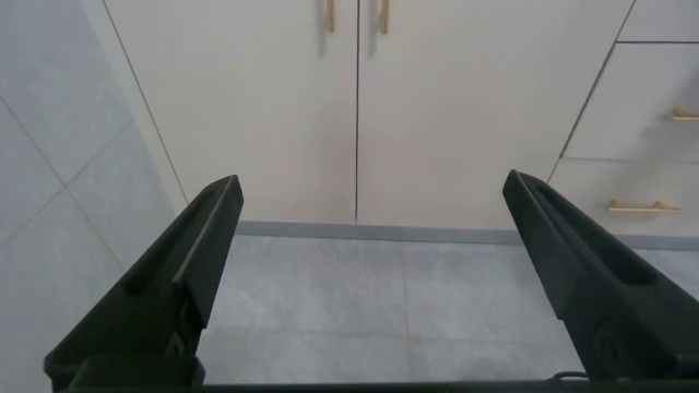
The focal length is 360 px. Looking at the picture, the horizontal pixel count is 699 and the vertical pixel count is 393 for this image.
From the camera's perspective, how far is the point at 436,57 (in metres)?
0.592

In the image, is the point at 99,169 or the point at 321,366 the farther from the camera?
the point at 321,366

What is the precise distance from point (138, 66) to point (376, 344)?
2.394ft

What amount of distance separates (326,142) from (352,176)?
0.345ft

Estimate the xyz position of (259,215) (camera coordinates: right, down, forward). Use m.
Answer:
(-0.222, 0.042, 0.882)

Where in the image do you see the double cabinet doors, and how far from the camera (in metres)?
(357, 98), 0.652 metres

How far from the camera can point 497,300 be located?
33.88 inches

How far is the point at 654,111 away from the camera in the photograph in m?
0.647

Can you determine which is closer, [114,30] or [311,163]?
[114,30]

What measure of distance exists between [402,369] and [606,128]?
0.634m

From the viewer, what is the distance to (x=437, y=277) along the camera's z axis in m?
0.916

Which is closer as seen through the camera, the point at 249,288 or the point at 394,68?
the point at 394,68

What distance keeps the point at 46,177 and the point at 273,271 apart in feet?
1.801

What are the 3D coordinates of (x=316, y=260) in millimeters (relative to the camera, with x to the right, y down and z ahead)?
(-88, 169, 967)

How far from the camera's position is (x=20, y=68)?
453 millimetres

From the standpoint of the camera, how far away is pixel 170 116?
688 millimetres

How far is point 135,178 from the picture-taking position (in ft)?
2.311

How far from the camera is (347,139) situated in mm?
715
